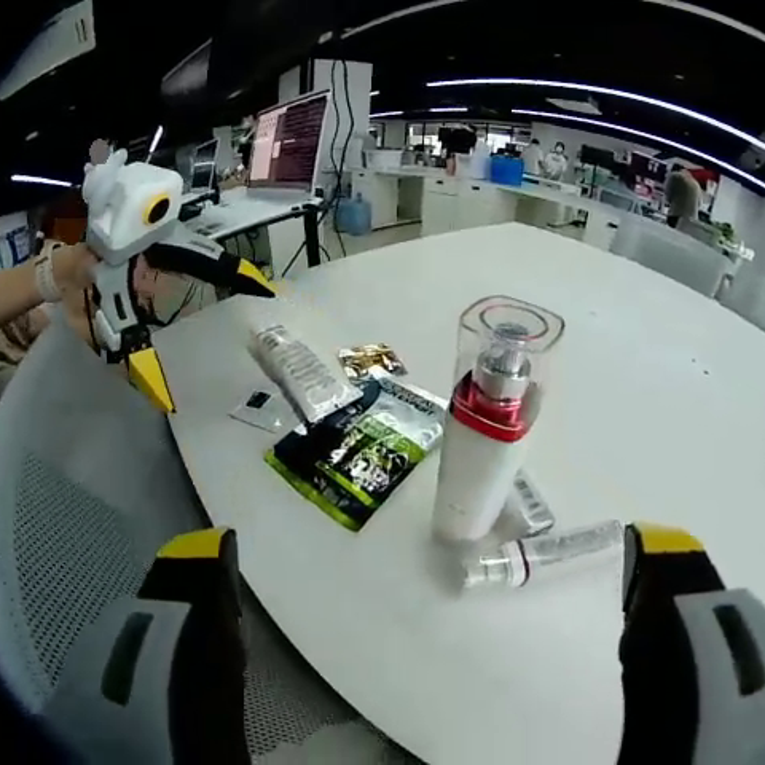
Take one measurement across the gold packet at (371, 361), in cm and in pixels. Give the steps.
Real span ≈ 6.6 cm
Edge pixels: (341, 365), (398, 358)
Span in the image = sqrt((398 - 341)^2 + (365 - 358)^2) = 57 px
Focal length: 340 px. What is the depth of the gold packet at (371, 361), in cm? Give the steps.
Depth = focal length * real span / span in the image = 340 * 6.6 / 57 = 39.4 cm
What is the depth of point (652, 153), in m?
3.493
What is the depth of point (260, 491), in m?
0.234
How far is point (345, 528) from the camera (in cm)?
21.9
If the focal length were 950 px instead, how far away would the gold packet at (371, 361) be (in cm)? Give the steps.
Depth = focal length * real span / span in the image = 950 * 6.6 / 57 = 110.0 cm
